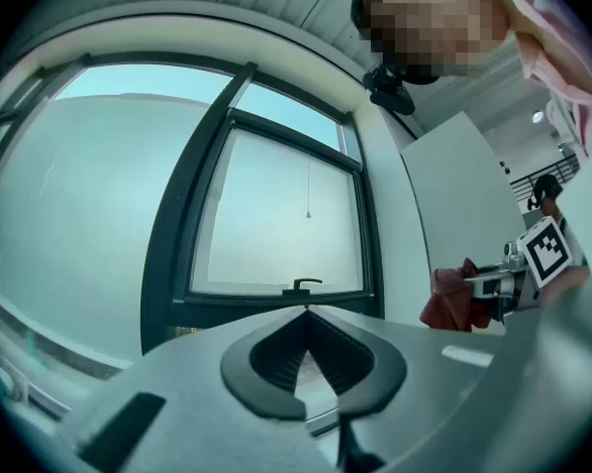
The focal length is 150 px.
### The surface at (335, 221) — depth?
83.2 cm

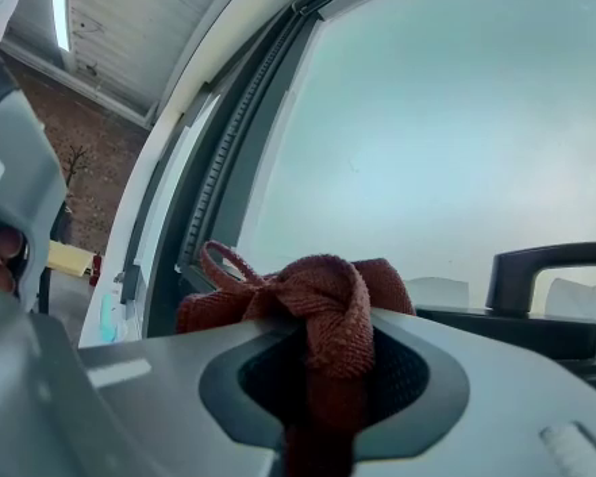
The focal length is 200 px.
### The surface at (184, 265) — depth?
32.5 cm

